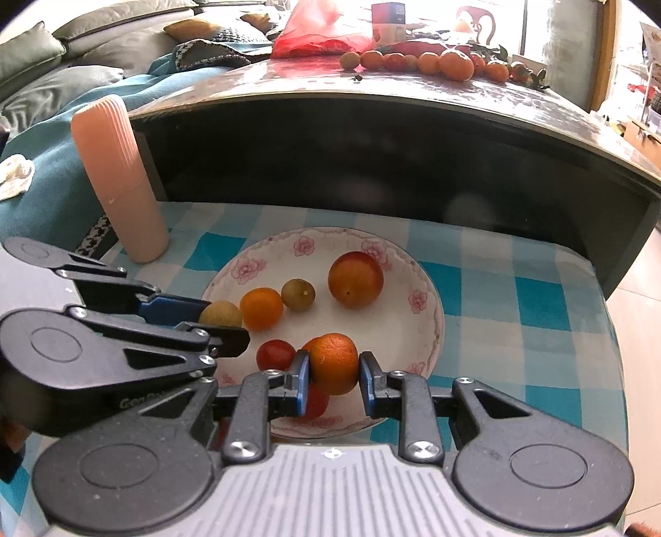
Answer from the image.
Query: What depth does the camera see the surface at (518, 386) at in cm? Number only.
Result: 19.3
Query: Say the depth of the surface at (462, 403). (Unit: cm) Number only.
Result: 7.7
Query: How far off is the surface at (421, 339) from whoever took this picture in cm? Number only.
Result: 20.6
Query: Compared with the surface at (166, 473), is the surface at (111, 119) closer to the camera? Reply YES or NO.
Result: NO.
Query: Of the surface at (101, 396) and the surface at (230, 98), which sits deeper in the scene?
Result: surface at (230, 98)
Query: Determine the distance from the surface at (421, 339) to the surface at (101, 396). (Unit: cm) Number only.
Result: 19.0
